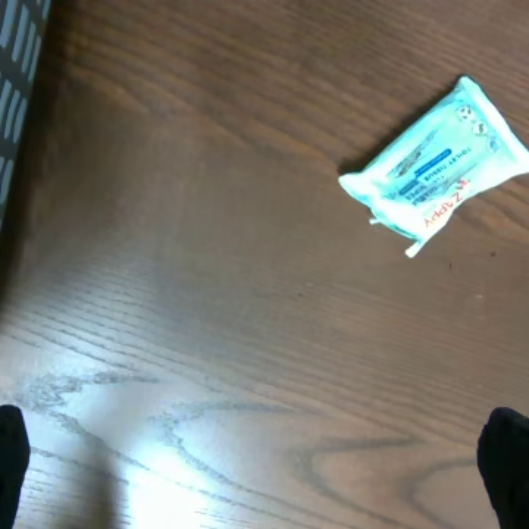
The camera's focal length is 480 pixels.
Q: Should the TCP slide left or right to align with the packet at pixel 457,153?
A: Right, no doubt.
Q: Give the along-axis distance from the fingertip plane to the packet at pixel 457,153.
A: 27.1 cm or so.
